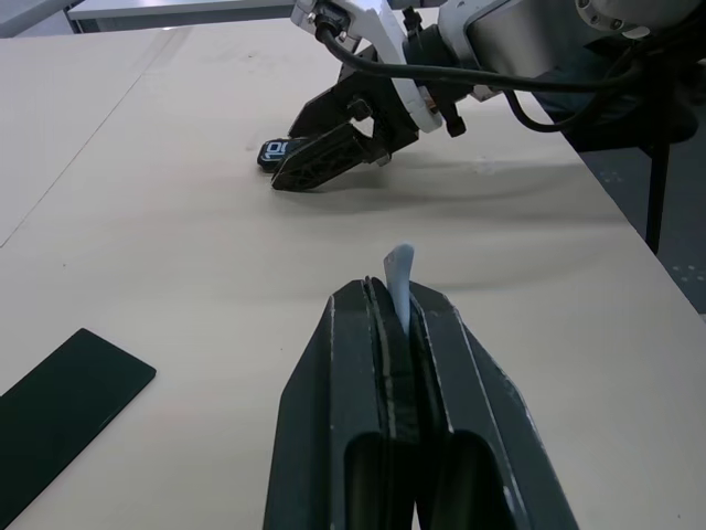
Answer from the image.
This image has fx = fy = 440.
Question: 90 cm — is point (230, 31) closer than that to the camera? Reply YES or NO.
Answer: YES

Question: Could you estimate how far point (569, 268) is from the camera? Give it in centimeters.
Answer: 22.8

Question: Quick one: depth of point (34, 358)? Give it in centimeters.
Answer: 20.7

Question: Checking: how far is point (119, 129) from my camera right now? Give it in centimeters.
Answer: 37.7

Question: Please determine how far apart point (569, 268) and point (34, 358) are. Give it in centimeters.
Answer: 27.4

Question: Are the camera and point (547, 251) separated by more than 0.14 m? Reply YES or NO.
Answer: YES

